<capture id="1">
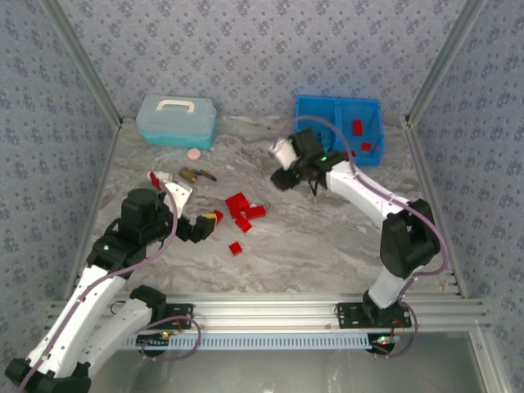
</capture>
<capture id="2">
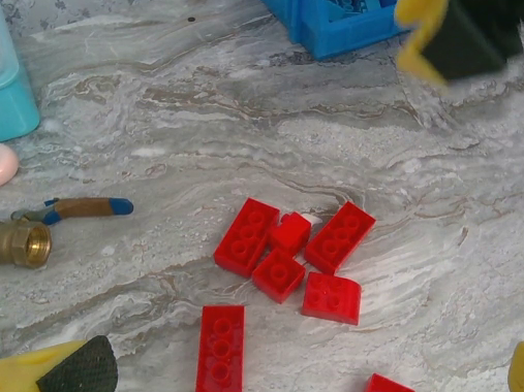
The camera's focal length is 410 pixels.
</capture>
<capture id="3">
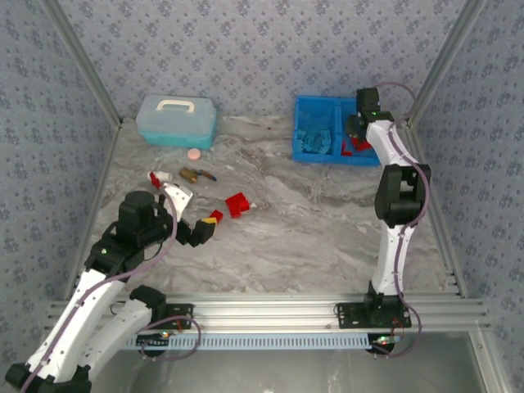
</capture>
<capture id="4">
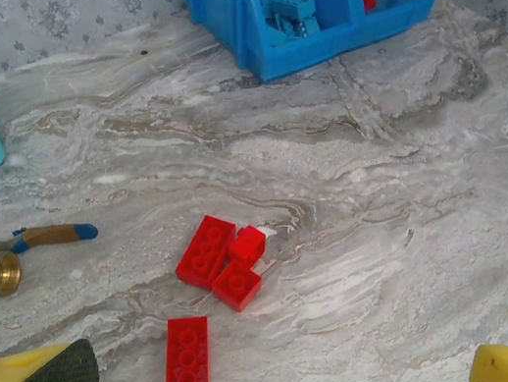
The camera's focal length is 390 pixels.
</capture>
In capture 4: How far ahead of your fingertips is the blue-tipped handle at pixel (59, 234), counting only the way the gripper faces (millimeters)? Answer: 247 mm
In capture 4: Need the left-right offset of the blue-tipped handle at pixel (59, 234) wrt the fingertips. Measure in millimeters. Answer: left: 206 mm
